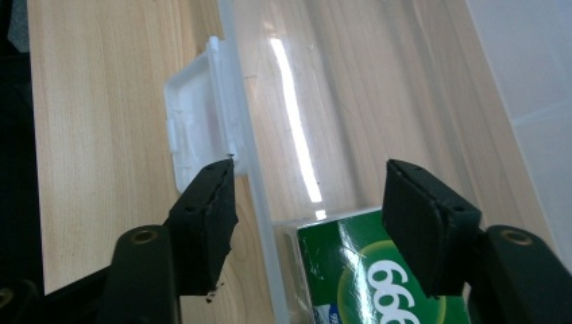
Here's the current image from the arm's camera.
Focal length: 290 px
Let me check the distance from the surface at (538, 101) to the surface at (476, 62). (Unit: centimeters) approx. 6.7cm
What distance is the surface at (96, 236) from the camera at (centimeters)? approx. 20.4cm
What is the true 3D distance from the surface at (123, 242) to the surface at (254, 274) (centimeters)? approx. 15.9cm
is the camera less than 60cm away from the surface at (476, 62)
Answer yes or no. yes
